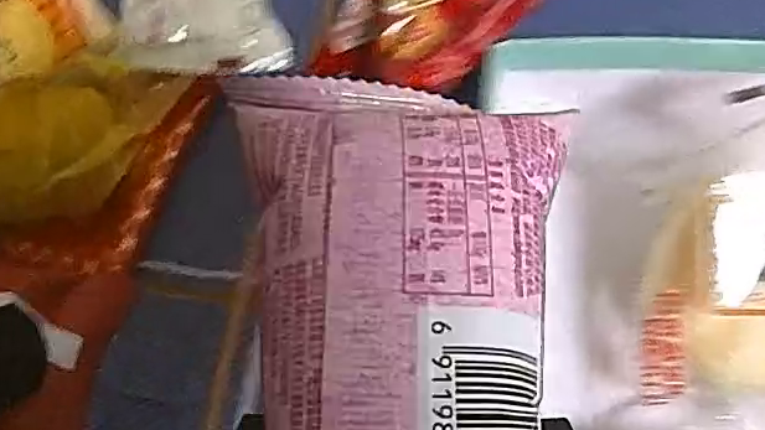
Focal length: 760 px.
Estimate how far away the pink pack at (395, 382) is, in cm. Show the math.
Physical size ≈ 3.8 cm
Edges: (263, 381), (539, 385)
Apparent size = √((539 - 263)² + (385 - 381)²) = 276 px
Distance = focal length · physical size / apparent size = 760 · 3.8 / 276 = 10.5 cm
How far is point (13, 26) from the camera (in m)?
0.252
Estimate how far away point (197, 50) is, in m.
0.248
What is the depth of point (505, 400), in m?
0.100
